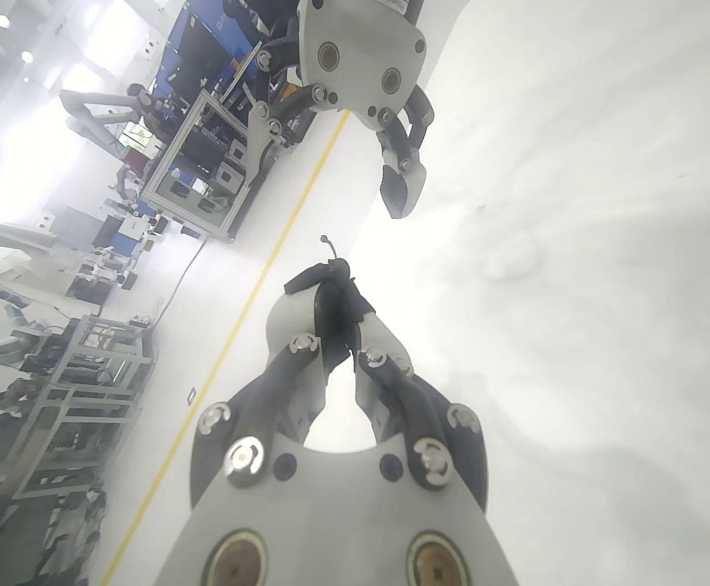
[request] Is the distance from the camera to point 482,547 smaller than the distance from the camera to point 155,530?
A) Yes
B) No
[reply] A
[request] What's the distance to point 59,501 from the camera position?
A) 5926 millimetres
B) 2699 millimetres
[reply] B
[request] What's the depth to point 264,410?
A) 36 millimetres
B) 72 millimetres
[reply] B
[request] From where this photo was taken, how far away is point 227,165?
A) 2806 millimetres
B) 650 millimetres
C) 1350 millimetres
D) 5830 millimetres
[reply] A
